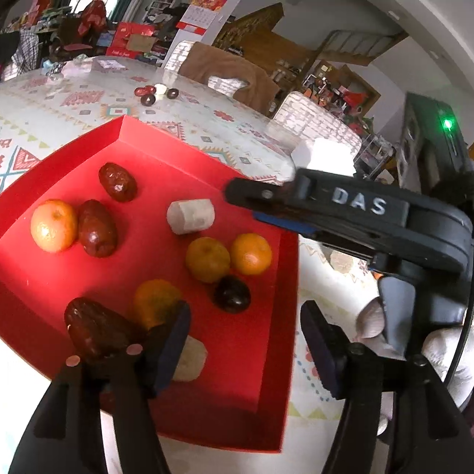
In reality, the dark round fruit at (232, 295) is 2.7 cm wide.
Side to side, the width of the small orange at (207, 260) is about 3.0 cm.
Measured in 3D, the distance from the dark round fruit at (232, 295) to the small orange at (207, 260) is 2.9 cm.
